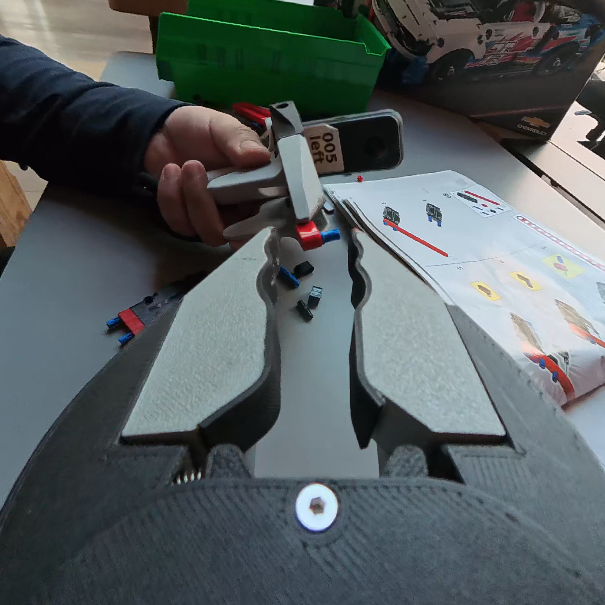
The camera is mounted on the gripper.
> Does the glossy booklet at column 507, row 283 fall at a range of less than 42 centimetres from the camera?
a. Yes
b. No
a
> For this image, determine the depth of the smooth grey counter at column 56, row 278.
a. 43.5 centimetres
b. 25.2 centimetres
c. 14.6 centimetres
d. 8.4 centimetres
b
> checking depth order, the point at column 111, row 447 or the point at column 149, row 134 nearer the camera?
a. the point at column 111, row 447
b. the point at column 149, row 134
a
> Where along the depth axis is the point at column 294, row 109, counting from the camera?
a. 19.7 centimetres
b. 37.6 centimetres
a
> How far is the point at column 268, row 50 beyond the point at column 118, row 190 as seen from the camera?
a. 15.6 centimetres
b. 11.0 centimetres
b
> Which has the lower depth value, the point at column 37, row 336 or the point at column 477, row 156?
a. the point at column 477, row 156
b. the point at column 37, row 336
b
